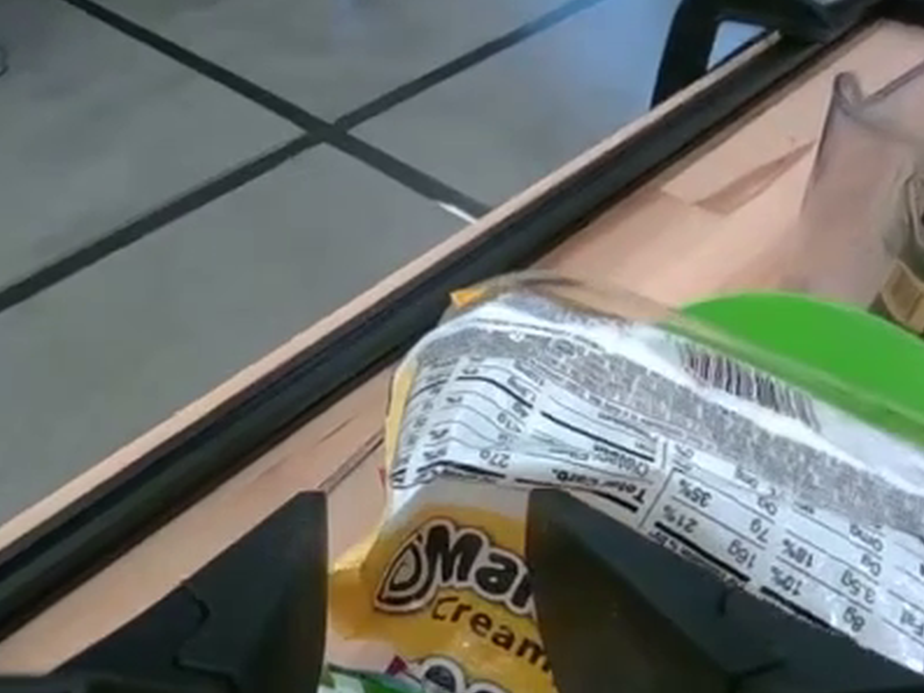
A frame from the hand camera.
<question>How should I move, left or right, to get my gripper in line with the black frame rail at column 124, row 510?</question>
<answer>Left</answer>
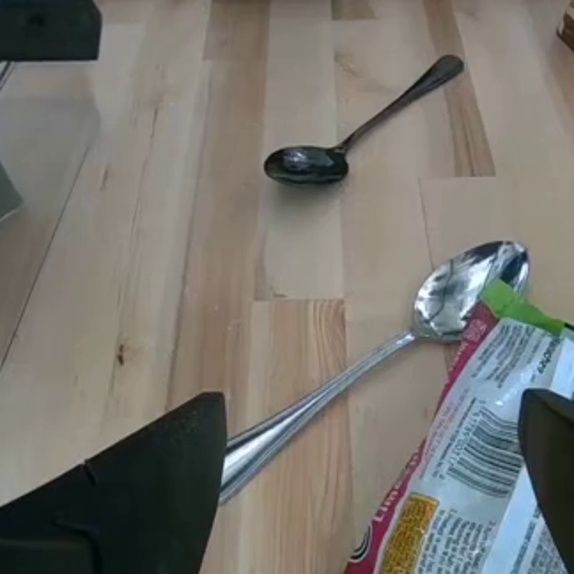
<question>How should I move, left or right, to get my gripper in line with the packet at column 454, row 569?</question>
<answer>Right</answer>
